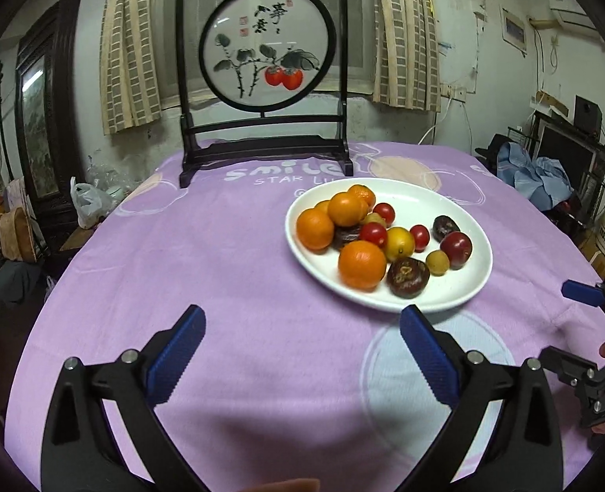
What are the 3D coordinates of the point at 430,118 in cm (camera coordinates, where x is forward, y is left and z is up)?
(99.5, -66.6, 65.6)

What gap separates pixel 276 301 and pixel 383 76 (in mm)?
1001

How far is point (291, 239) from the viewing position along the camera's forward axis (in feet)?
0.79

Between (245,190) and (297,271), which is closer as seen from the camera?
(297,271)

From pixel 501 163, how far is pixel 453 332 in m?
1.14

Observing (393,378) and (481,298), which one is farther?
(481,298)

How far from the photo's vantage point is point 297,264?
10.36 inches

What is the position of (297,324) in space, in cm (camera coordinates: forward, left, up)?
(20.5, 0.4, -6.9)

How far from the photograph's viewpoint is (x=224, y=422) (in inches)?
5.19

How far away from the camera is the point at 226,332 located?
19.5 centimetres

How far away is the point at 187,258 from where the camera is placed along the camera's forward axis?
0.874 feet

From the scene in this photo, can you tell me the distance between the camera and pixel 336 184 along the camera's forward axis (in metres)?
0.35

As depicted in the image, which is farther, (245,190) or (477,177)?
(477,177)

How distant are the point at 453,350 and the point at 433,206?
311 mm

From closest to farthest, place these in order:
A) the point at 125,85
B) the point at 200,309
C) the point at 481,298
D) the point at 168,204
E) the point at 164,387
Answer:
the point at 164,387 < the point at 200,309 < the point at 481,298 < the point at 168,204 < the point at 125,85

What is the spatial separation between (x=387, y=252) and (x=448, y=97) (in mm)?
1238

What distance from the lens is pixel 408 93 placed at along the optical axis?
0.78m

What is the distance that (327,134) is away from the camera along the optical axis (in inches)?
41.64

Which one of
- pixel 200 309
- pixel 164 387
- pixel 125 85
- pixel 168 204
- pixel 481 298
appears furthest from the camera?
pixel 125 85

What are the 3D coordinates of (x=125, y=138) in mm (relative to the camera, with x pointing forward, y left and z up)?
(938, 949, 562)

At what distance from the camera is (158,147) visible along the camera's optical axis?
1002 millimetres

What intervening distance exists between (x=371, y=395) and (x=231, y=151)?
51.0cm

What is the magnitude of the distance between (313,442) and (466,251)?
0.24 metres
